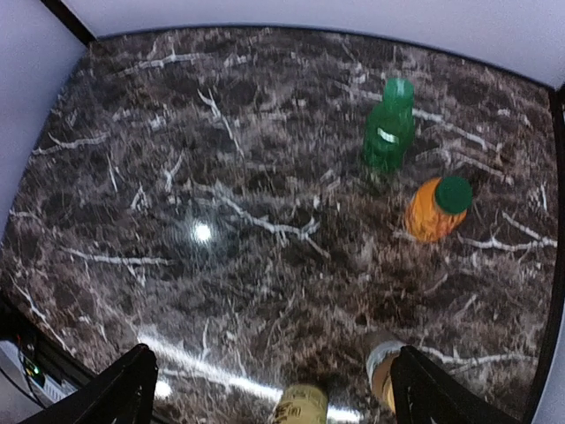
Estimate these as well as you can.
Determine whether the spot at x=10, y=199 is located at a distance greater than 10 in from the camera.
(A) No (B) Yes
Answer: B
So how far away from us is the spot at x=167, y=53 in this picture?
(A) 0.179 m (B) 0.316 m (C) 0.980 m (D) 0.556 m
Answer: D
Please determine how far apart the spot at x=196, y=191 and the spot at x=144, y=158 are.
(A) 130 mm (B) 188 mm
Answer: A
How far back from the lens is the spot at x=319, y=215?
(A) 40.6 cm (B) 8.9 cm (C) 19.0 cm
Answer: A
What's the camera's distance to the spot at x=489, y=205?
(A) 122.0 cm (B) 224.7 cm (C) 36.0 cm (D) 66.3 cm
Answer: C
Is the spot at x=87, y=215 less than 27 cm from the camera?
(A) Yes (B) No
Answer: B
